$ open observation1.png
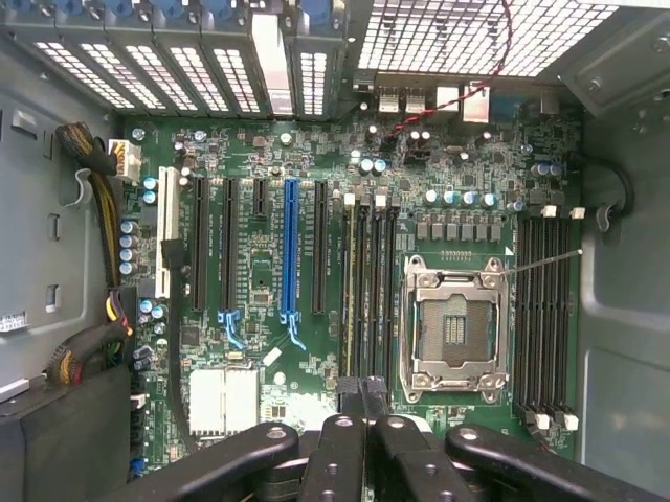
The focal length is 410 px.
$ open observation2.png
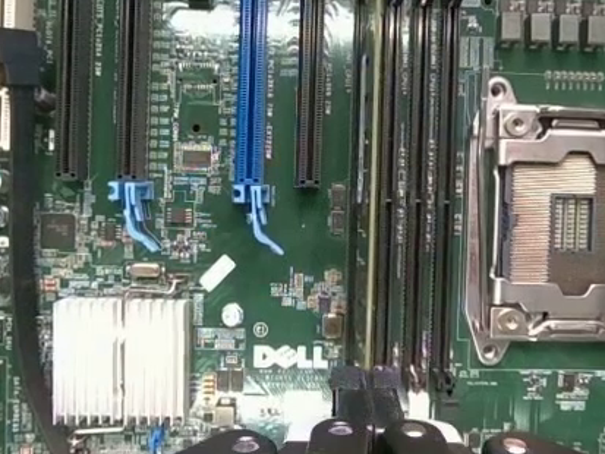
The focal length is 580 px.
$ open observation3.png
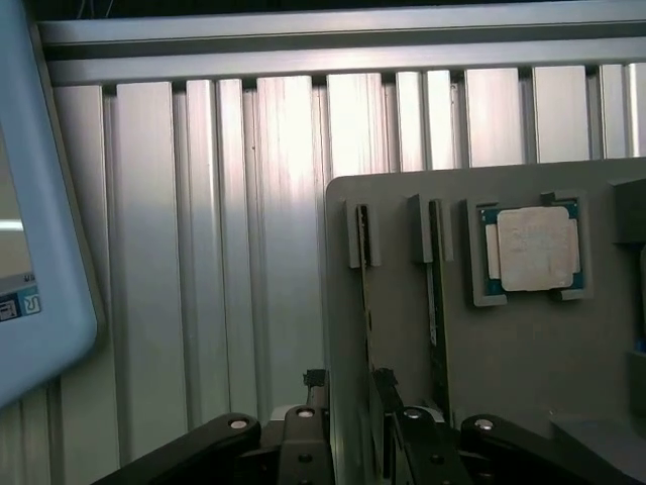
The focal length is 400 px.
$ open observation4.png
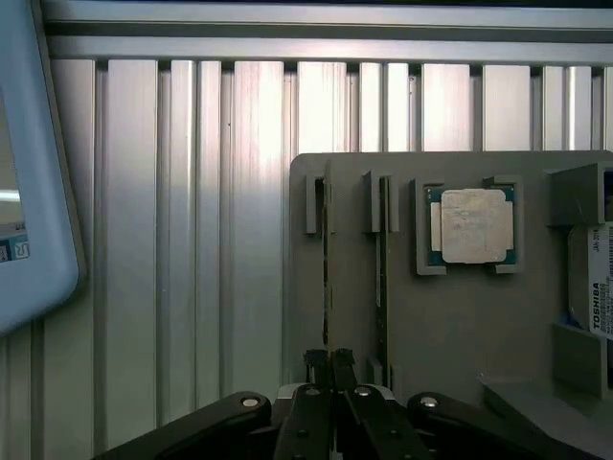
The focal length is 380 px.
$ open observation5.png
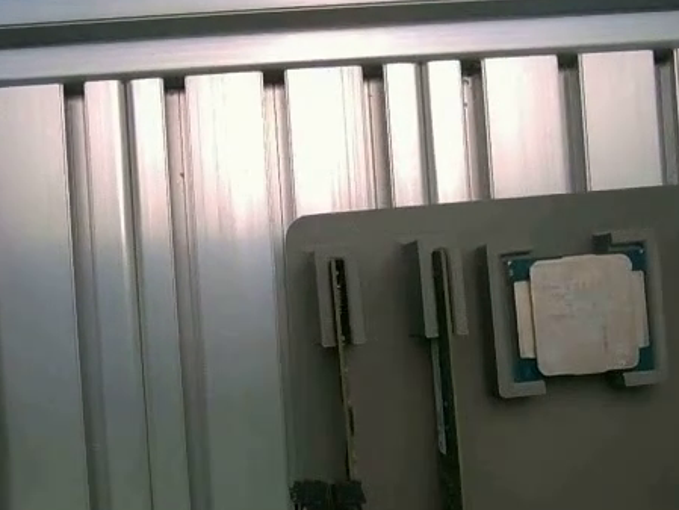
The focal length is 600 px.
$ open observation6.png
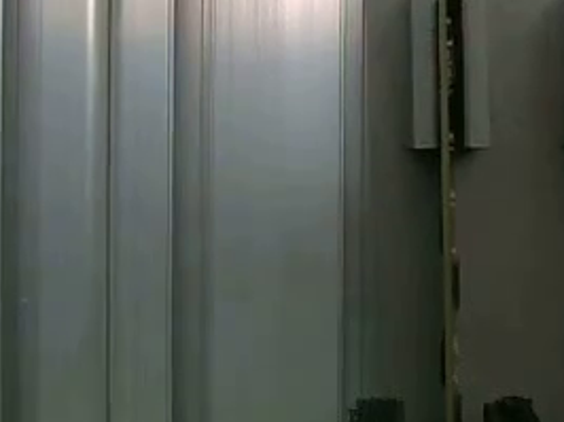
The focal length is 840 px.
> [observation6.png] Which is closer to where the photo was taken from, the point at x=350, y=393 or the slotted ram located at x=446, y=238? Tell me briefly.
The slotted ram located at x=446, y=238, I think.
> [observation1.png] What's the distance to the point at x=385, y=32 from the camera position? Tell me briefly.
Estimated at 21.0 cm.
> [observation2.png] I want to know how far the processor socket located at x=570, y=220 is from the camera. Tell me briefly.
Approximately 20.3 cm.
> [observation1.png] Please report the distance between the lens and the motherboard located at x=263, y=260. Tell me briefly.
Close to 28.4 cm.
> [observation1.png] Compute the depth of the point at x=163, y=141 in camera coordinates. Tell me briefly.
28.1 cm.
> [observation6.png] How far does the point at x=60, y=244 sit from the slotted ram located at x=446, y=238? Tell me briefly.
roughly 9.1 cm
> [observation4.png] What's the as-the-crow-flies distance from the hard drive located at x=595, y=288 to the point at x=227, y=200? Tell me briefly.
Somewhere around 21.7 cm.
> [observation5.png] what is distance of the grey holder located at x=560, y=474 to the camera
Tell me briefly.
Looks like 23.2 cm.
